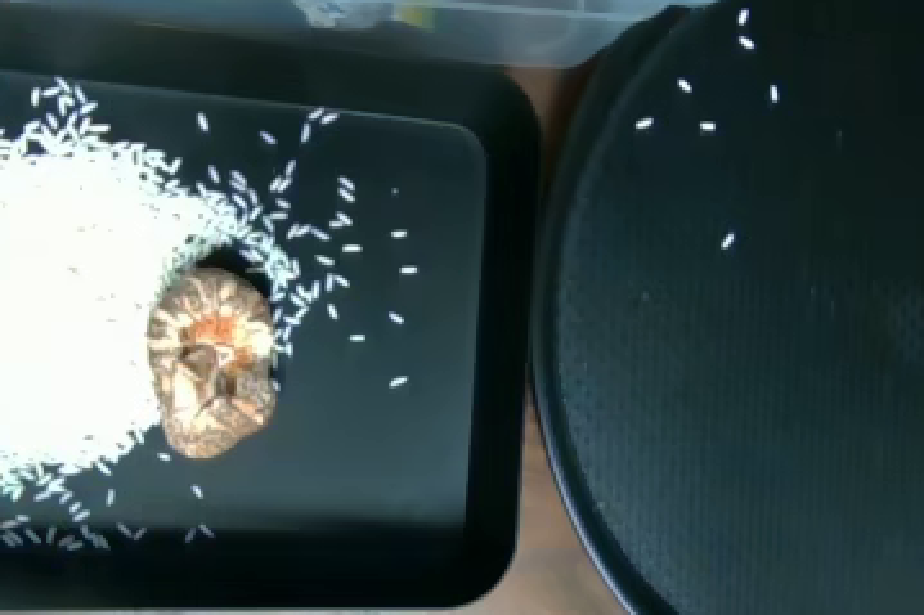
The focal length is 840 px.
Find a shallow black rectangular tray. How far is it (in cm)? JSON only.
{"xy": [356, 505], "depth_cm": 32.2}
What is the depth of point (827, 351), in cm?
35.8
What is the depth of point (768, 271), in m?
0.348
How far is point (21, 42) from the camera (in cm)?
27.0
